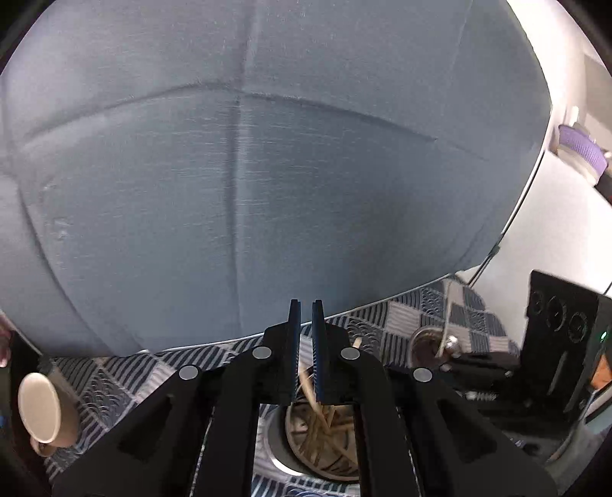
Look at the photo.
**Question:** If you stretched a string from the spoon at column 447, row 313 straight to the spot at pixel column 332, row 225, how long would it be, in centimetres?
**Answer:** ~38.7 centimetres

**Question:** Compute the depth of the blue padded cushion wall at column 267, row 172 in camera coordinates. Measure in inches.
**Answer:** 6.9 inches from the camera.

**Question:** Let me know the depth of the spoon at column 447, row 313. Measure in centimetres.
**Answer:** It's about 44.3 centimetres away.

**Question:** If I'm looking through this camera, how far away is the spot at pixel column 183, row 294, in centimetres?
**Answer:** Roughly 23.2 centimetres.

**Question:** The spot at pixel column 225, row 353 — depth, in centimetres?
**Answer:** Approximately 31.0 centimetres.

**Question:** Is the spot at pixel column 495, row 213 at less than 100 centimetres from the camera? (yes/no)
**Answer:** Yes

